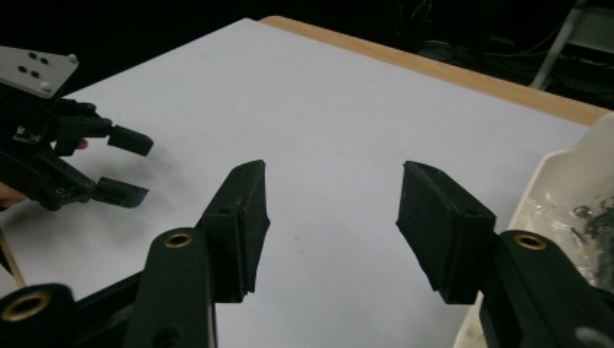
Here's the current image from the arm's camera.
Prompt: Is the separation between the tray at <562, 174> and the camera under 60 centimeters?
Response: yes

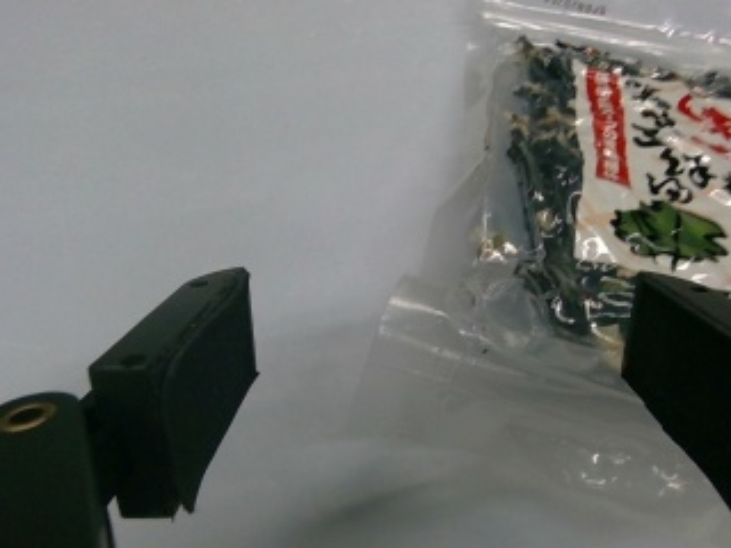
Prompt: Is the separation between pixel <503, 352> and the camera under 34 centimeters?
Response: yes

